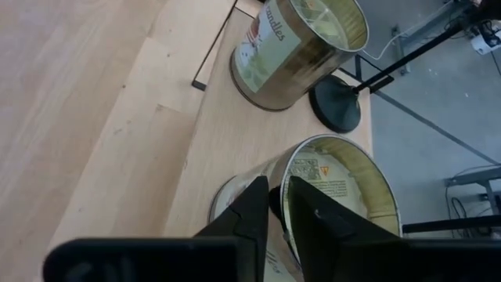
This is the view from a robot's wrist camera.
Is the closest approach of the TCP's axis to the candle stick holder at (x=338, y=103) within 3.2 centimetres? (Y/N)
N

How far should the end effector advance along its axis to be level with the candle stick holder at (x=338, y=103)? Round it. Write numbers in words.
seventeen centimetres

